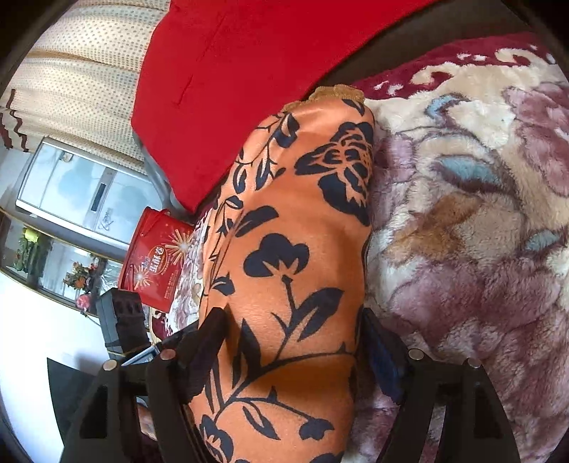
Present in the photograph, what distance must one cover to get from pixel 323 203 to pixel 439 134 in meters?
0.103

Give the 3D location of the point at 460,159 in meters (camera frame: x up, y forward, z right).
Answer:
(0.053, 0.092, 0.107)

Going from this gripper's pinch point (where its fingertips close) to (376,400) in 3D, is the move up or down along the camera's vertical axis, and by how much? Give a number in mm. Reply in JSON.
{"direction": "down", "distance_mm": 48}

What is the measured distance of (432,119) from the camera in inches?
4.52

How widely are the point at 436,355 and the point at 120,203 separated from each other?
1.677 meters

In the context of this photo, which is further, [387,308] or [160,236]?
[160,236]

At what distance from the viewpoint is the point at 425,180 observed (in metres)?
0.113

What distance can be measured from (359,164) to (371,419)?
146 mm

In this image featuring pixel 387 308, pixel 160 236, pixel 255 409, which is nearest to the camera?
pixel 255 409

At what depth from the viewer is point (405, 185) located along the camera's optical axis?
0.124 meters

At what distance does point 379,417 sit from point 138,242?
81.8 centimetres

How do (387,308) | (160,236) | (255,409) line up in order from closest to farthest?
(255,409), (387,308), (160,236)

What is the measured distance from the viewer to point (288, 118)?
0.137m

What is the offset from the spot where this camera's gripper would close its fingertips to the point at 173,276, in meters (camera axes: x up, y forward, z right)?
(-0.072, 0.585, -0.395)

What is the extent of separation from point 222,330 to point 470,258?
0.126m

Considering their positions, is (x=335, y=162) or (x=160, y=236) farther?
(x=160, y=236)

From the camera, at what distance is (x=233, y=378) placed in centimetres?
8.8

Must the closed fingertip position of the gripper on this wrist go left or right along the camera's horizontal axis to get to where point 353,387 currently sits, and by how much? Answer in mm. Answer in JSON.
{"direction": "right", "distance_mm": 31}

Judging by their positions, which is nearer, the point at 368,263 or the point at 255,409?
the point at 255,409

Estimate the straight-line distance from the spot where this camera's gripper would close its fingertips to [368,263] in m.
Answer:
0.058

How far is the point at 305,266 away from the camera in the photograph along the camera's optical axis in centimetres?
9.6

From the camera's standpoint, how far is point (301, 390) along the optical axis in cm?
7.7

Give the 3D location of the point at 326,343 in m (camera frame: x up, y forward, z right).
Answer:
(-0.040, 0.085, 0.018)

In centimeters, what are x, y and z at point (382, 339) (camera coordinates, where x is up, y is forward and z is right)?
(-3.8, 7.8, 4.0)

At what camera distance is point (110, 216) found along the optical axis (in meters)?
1.159

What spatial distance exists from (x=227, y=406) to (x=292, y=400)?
36 millimetres

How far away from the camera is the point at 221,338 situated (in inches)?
3.72
